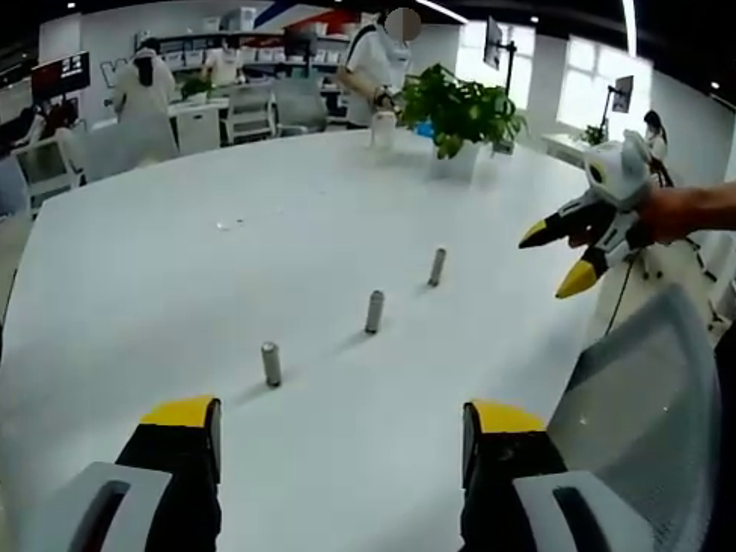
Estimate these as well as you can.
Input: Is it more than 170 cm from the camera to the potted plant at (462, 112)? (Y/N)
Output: N.
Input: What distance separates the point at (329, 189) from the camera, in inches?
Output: 28.7 in.
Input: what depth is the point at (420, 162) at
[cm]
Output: 101.7 cm.
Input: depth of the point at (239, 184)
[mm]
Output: 717 mm.
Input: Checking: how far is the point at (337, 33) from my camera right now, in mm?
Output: 4978 mm.
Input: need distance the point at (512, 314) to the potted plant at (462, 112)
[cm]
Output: 59.7 cm.
